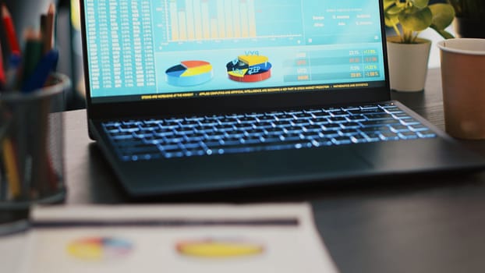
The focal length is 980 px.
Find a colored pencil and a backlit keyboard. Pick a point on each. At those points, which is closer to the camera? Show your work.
Colored pencil: pixel (49, 29), depth ≈ 76.9 cm
Backlit keyboard: pixel (261, 131), depth ≈ 88.1 cm
Depths: 76.9 < 88.1
Closer: colored pencil
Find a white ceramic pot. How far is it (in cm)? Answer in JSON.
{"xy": [408, 64], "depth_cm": 109.4}
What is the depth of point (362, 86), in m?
0.976
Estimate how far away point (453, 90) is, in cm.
93.1
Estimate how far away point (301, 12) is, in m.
0.971
